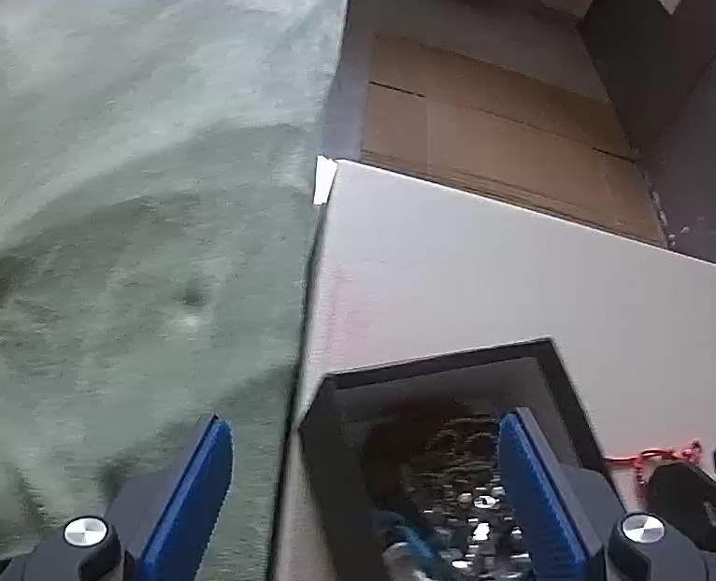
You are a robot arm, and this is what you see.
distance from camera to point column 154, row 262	278 millimeters
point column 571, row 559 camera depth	77 millimeters
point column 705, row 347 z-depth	350 millimeters
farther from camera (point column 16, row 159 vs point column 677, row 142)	Point column 677, row 142
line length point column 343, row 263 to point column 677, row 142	1162 millimeters
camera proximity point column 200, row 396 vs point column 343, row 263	Point column 200, row 396
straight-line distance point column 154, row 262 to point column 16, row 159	118 millimeters
